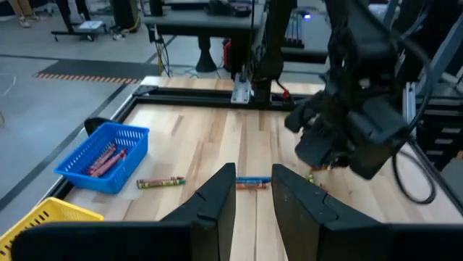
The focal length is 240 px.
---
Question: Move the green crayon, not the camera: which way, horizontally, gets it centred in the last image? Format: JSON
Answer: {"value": "right"}

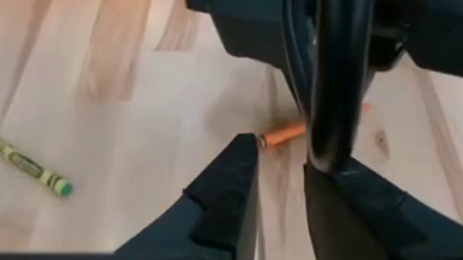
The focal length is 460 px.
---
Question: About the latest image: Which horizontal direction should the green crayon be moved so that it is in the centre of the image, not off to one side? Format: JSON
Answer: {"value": "right"}

